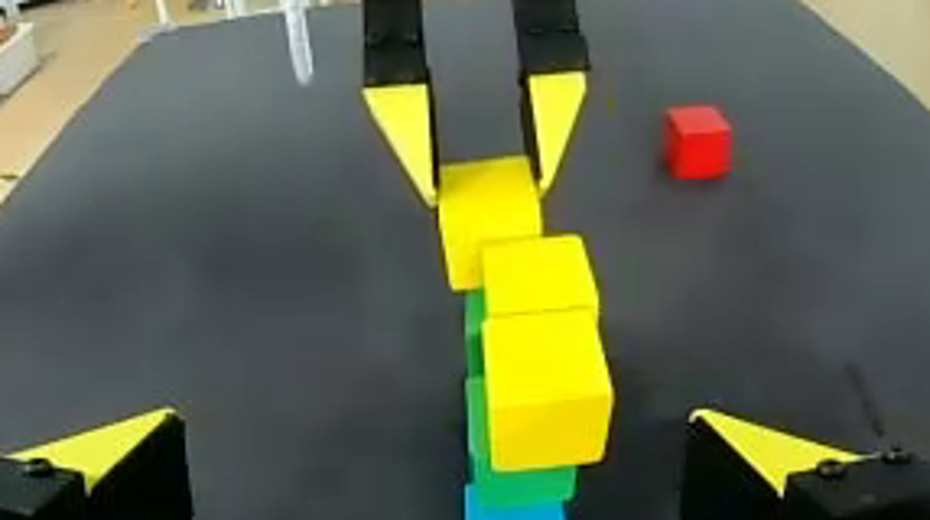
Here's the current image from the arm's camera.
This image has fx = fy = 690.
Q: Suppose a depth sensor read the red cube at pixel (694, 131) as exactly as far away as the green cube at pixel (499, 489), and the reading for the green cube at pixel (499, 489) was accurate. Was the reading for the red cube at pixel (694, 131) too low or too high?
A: too low
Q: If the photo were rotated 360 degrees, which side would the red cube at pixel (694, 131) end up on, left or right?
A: right
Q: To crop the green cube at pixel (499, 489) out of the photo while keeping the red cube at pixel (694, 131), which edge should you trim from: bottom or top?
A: bottom
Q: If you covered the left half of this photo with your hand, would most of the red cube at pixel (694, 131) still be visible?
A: yes
